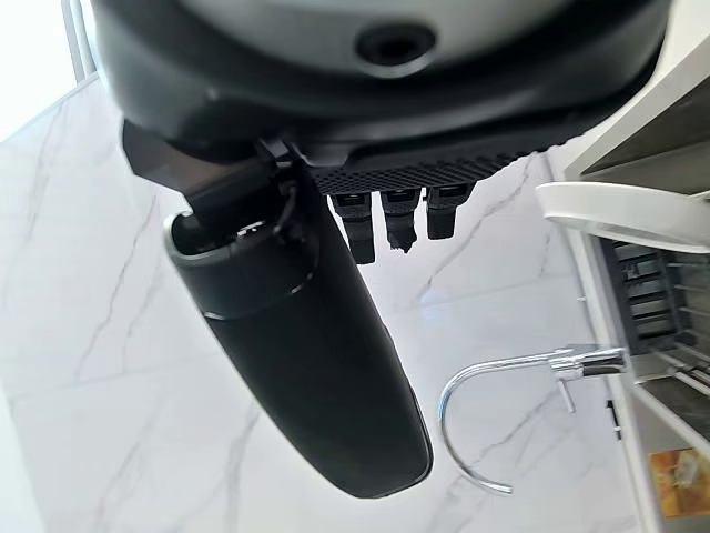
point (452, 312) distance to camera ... 694 mm
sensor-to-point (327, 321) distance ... 69 mm
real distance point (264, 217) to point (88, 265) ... 1008 mm
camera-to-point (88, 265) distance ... 838 mm
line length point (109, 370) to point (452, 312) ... 846 mm
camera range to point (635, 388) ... 494 mm
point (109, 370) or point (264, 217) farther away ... Point (109, 370)
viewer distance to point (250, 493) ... 757 mm
